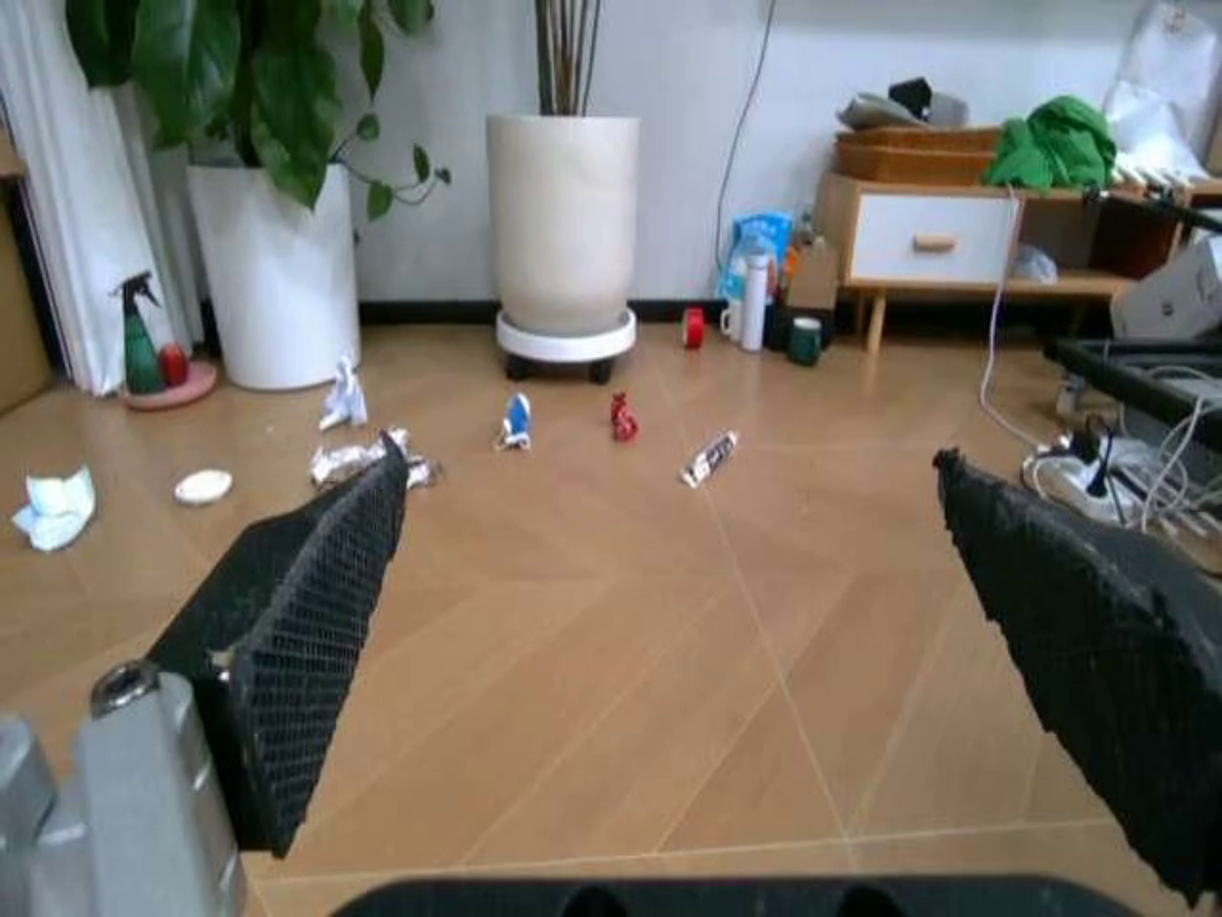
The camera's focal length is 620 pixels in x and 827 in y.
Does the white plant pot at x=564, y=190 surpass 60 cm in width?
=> nope
